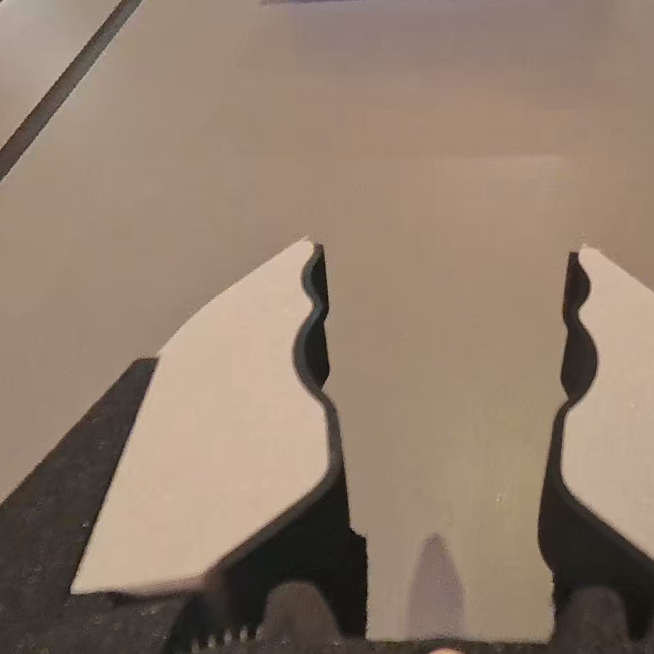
**the depth at the bare grey table @ x=434, y=112? [centimeters] Return JSON.**
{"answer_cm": 36.5}

**Quick one: depth of pixel x=181, y=52? [centimeters] Return JSON.**
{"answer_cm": 50.1}

**Estimate the distance between the camera and pixel x=604, y=392. [centimeters] Return JSON.**
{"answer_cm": 7.9}

**How far apart, point to point, are the bare grey table @ x=434, y=112 and pixel x=246, y=381? [centimeters] Return JSON.**
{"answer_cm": 32.3}

**Distance from pixel x=349, y=216 to pixel x=218, y=239? [centimeters] Return JSON.**
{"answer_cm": 8.3}

**Estimate the distance that separates pixel x=441, y=204 and pixel x=589, y=81. [centimeters] Return JSON.**
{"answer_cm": 13.2}

